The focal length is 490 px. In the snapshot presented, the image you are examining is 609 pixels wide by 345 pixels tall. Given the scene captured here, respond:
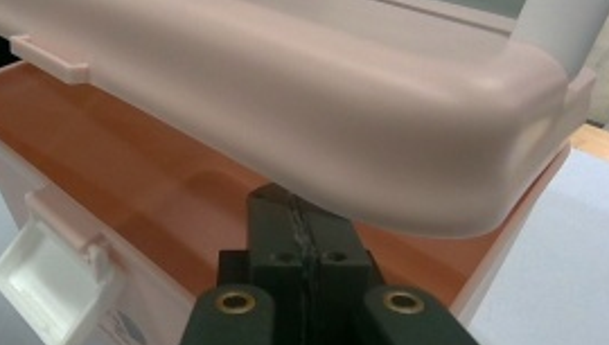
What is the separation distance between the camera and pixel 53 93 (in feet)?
0.742

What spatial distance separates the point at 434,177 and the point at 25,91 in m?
0.213

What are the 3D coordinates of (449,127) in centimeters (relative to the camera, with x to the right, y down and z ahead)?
(2.0, -0.6, 7.1)

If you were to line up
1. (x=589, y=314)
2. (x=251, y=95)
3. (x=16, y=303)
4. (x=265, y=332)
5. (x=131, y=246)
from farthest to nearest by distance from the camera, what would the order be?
1. (x=589, y=314)
2. (x=16, y=303)
3. (x=131, y=246)
4. (x=251, y=95)
5. (x=265, y=332)

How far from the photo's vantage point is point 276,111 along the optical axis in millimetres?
82

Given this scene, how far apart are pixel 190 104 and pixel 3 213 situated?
0.294m

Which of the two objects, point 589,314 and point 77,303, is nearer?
point 77,303

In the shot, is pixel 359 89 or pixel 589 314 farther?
pixel 589 314

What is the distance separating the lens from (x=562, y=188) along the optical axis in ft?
1.219

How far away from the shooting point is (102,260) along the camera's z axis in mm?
141

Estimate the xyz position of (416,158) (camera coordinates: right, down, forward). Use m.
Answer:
(0.016, -0.002, 0.073)

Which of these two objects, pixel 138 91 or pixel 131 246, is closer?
pixel 138 91

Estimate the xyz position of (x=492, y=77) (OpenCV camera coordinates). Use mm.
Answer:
(26, -13, 74)

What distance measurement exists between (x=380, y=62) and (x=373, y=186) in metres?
0.019

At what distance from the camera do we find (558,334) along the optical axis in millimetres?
275

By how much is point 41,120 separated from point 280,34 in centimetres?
18.2

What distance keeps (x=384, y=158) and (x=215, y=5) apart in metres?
0.042

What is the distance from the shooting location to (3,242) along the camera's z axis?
29.6 cm

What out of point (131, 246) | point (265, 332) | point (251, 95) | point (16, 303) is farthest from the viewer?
point (16, 303)

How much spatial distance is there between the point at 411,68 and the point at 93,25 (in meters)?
0.075

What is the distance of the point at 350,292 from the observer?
0.259 ft

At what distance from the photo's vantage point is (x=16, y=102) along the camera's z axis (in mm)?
216

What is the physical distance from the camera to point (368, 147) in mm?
75
